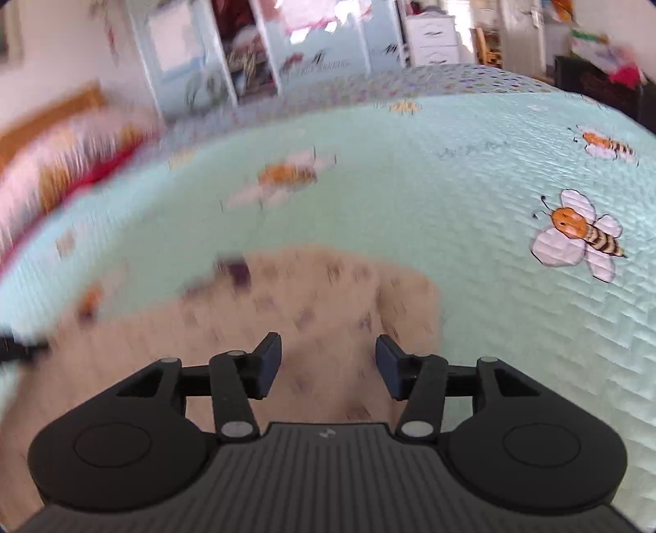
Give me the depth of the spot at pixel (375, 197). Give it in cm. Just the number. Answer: 33.0
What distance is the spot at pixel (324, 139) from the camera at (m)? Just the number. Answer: 0.542
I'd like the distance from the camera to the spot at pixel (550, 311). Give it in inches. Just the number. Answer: 6.6
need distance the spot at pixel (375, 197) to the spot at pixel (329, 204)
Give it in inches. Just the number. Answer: 2.1
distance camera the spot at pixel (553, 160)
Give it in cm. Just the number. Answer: 31.9
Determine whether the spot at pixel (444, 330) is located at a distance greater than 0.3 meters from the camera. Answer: No.
